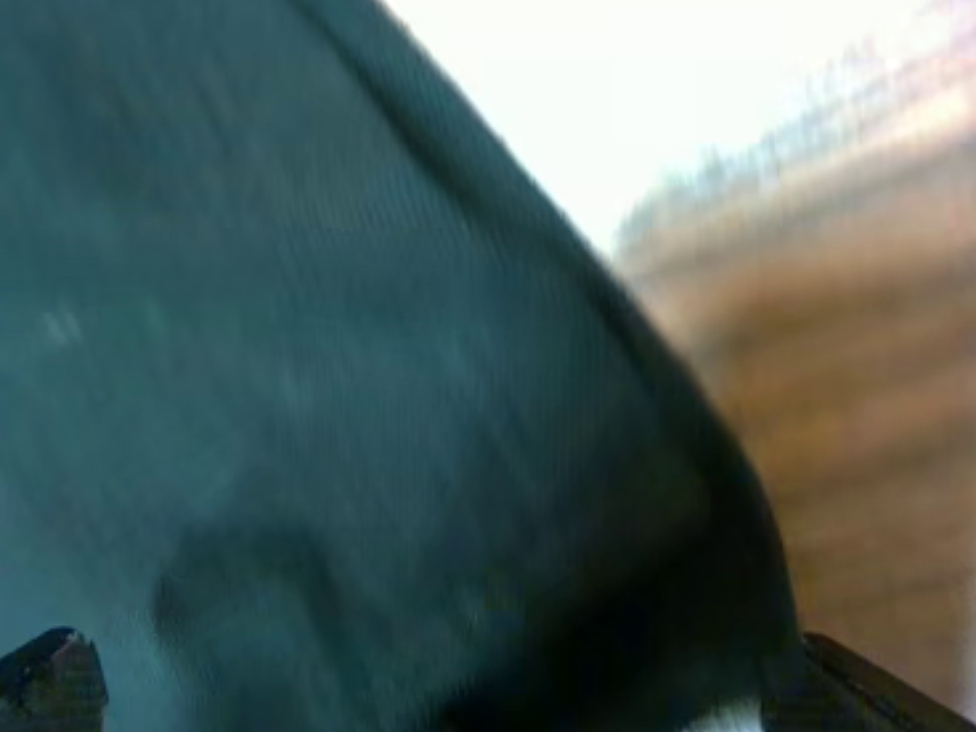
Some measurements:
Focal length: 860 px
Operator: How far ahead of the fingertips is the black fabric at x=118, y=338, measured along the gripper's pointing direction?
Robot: 3.5cm.
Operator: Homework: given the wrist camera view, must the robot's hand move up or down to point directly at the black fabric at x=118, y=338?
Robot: Up.
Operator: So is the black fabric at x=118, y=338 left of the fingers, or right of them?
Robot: Left.
